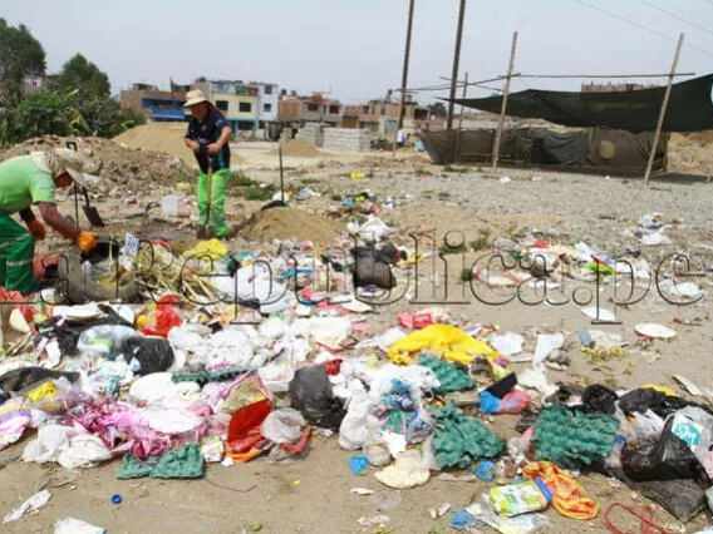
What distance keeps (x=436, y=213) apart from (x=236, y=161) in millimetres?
12303

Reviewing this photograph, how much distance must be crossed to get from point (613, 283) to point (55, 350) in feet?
16.1

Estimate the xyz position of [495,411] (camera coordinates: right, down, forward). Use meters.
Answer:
(0.79, 0.83, 3.05)

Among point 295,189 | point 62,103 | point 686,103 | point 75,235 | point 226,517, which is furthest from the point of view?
point 62,103

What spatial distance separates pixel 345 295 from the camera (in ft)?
15.5

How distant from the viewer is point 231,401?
286 cm

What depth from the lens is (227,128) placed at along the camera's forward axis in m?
5.82

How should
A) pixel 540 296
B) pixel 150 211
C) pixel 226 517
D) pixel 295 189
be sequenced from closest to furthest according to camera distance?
1. pixel 226 517
2. pixel 540 296
3. pixel 150 211
4. pixel 295 189

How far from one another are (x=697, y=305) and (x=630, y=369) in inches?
68.1

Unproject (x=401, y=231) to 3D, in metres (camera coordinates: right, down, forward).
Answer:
(0.59, -0.48, 7.08)

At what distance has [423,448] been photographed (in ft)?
8.73

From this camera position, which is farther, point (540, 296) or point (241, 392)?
point (540, 296)

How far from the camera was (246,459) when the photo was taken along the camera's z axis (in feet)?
8.49

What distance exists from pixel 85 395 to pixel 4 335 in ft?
3.63

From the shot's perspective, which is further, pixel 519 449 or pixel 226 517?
pixel 519 449

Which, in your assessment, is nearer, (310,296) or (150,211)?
(310,296)

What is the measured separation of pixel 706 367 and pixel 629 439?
4.57 ft

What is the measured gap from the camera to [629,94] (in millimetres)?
13985

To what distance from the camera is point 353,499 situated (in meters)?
2.37

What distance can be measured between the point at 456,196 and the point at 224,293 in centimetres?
666

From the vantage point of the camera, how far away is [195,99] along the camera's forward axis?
5741 mm

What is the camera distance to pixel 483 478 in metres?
2.53

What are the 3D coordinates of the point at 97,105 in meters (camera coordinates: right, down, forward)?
(-9.86, -6.14, 19.87)
